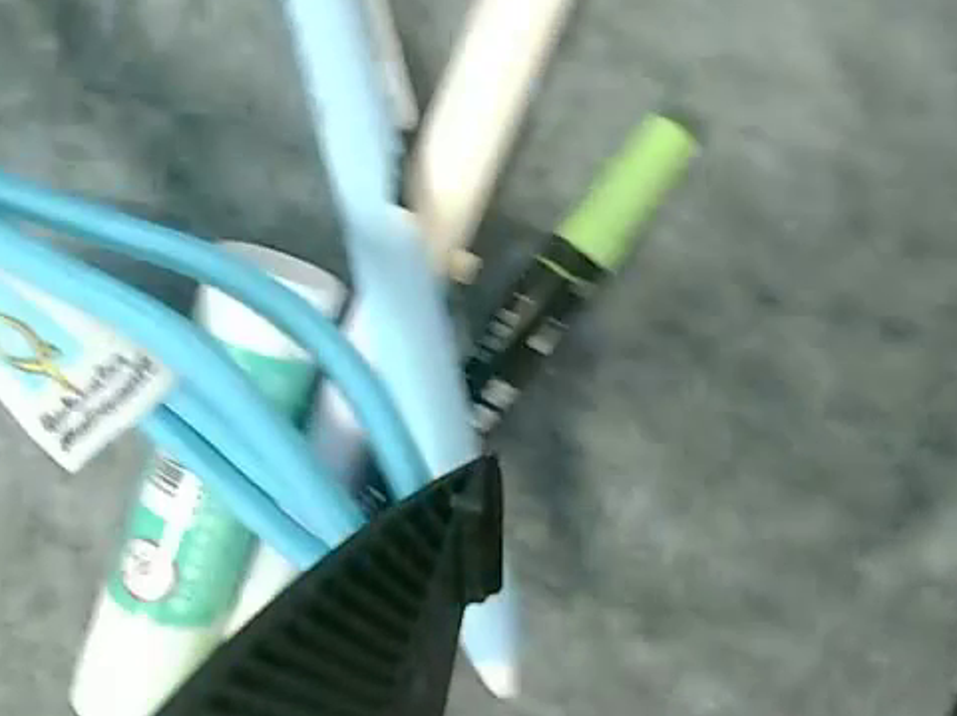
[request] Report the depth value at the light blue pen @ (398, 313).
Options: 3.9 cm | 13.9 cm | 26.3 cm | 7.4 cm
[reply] 13.9 cm
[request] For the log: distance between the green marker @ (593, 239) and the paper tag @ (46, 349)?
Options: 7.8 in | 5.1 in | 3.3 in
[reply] 3.3 in
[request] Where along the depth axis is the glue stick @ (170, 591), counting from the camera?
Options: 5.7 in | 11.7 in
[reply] 5.7 in
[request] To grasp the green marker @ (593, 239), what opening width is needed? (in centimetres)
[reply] 1.1 cm
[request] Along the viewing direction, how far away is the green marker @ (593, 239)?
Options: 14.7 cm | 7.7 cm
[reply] 14.7 cm
